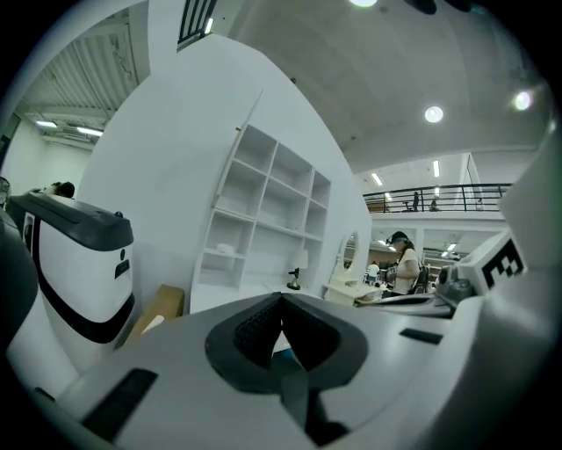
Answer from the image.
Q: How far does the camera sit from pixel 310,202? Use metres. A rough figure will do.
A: 1.26 m
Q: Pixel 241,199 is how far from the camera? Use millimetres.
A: 1095 mm
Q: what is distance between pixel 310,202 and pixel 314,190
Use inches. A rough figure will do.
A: 14 in
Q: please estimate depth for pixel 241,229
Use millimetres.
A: 1069 mm
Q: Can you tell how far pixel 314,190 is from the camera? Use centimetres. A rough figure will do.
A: 154 cm
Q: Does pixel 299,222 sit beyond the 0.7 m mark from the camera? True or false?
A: true
